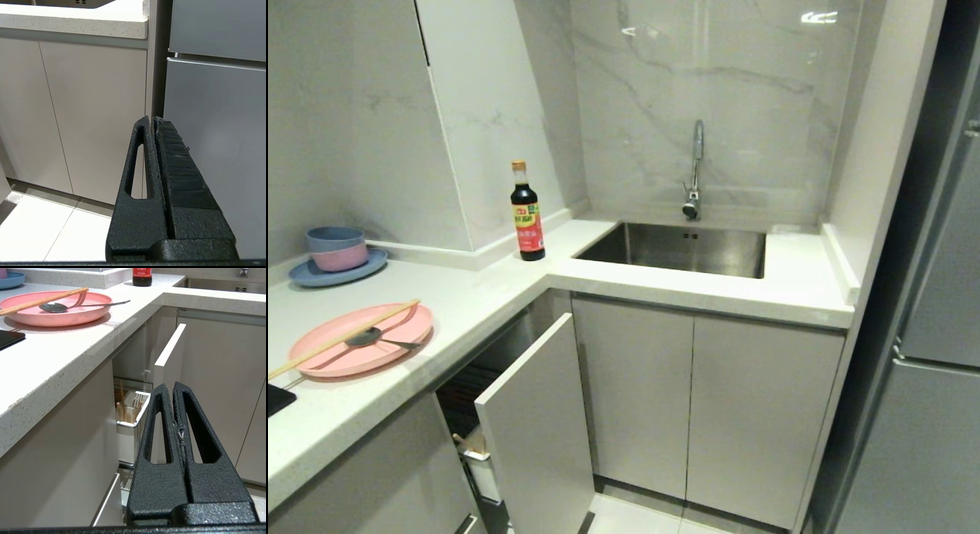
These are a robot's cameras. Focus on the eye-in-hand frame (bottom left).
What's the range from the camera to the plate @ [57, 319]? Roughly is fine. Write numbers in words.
Three hundred eighty-five millimetres
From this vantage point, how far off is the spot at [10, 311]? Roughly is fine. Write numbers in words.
Three hundred eighty-two millimetres
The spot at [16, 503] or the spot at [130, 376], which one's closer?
The spot at [16, 503]
